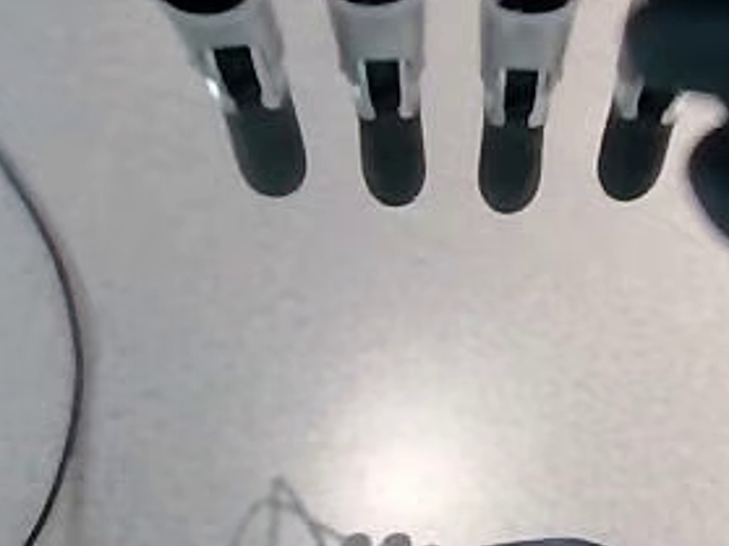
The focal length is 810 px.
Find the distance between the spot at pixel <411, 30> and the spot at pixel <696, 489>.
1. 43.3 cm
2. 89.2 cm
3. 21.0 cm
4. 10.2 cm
1
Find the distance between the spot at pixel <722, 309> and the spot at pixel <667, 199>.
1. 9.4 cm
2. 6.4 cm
1
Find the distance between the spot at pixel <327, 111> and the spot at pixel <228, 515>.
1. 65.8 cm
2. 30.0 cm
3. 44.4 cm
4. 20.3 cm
2
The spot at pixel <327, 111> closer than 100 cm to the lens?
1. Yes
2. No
1
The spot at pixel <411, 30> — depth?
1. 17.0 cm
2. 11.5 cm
1
